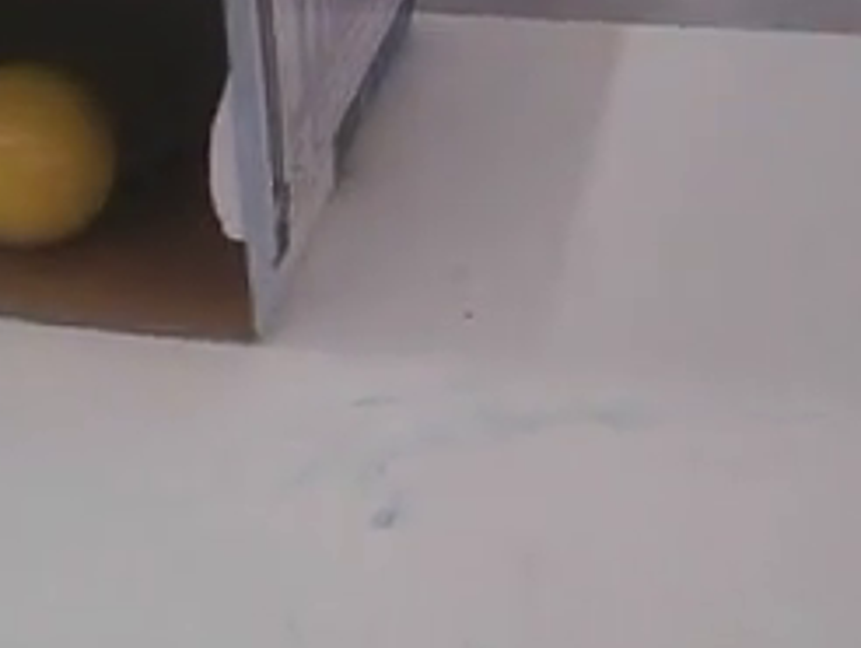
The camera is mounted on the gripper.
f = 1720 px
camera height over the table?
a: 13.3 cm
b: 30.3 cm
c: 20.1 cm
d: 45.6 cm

b: 30.3 cm

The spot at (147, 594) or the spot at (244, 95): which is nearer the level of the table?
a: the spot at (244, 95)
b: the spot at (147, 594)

b: the spot at (147, 594)

